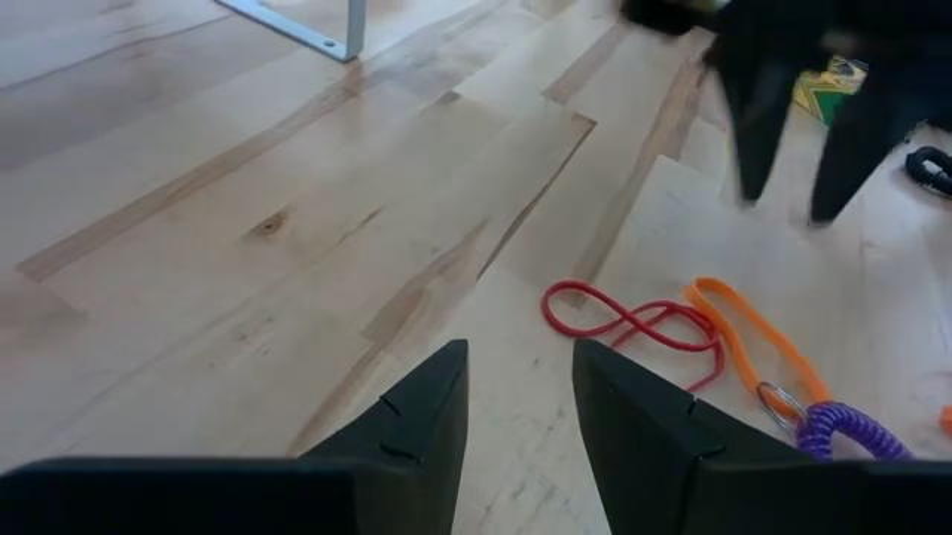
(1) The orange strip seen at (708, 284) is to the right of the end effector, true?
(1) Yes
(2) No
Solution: (1) Yes
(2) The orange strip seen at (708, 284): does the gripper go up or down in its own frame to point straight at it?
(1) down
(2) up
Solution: (1) down
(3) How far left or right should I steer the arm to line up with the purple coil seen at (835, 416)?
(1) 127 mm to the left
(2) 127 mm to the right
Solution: (2) 127 mm to the right
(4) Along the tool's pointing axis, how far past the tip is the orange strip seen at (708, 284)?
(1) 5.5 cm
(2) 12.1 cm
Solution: (2) 12.1 cm
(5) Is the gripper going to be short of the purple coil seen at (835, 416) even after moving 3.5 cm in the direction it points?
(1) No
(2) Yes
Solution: (2) Yes
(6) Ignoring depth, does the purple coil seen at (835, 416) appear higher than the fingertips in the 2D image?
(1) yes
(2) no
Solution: (2) no
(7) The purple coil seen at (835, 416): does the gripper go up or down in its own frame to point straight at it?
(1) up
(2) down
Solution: (2) down
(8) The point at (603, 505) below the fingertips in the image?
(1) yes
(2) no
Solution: (1) yes
